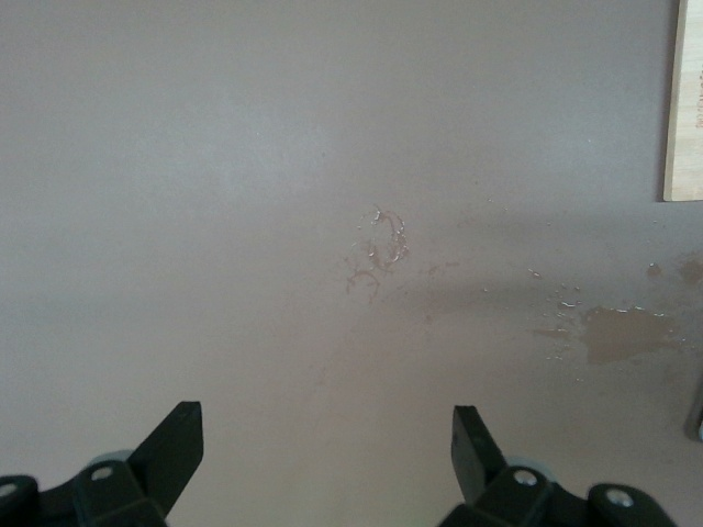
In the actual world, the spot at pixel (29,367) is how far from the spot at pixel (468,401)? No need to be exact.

65 centimetres

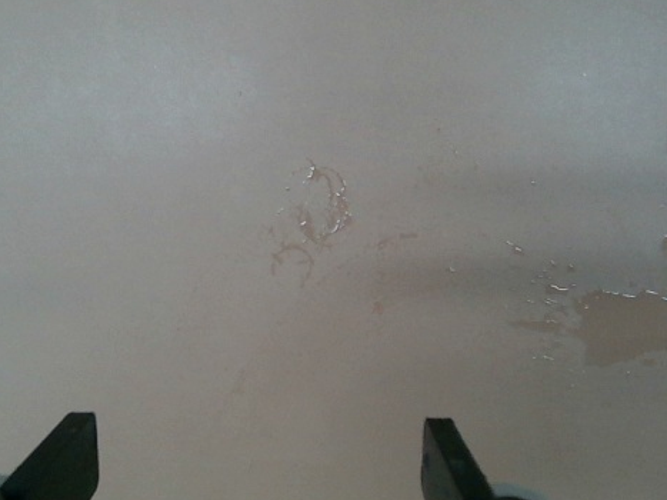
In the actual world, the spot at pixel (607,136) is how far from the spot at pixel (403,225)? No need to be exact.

21 centimetres

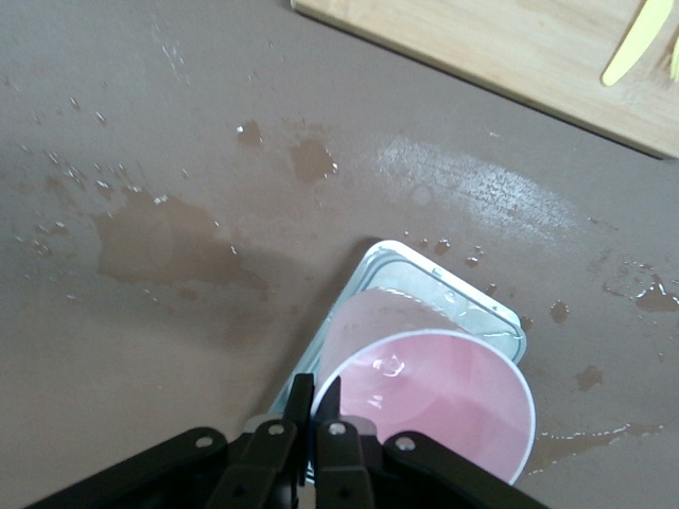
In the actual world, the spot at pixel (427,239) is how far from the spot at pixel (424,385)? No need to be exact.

14 centimetres

